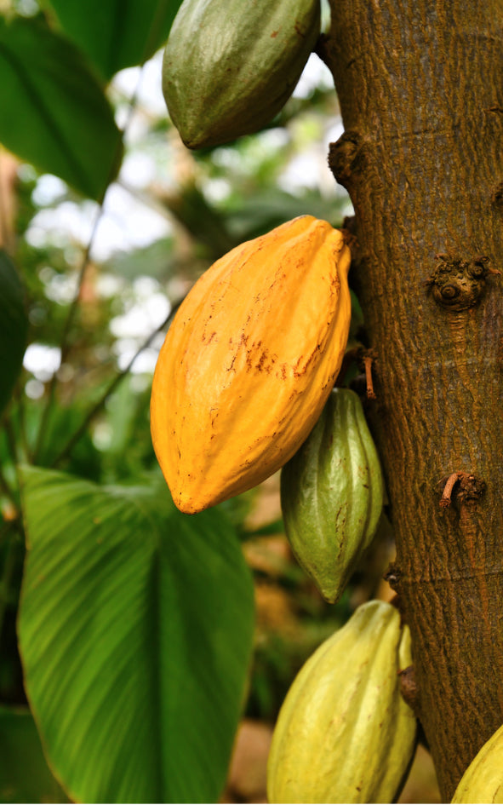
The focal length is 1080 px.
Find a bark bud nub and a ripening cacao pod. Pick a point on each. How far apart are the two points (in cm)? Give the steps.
Bark bud nub: at (459, 281), depth ≈ 61.1 cm
Ripening cacao pod: at (250, 361), depth ≈ 57.8 cm
Offset across the image ≈ 12.6 cm
Depth offset = 61.1 - 57.8 = 3.3 cm
Total distance = √(offset across the image² + depth offset²) = √(12.6² + 3.3²) = 13.0 cm
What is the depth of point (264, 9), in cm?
63.1
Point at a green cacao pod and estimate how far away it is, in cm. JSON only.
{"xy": [334, 494], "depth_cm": 62.1}
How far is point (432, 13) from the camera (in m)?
0.65
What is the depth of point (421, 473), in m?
0.62
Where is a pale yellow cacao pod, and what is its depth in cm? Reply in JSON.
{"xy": [347, 717], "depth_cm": 64.7}
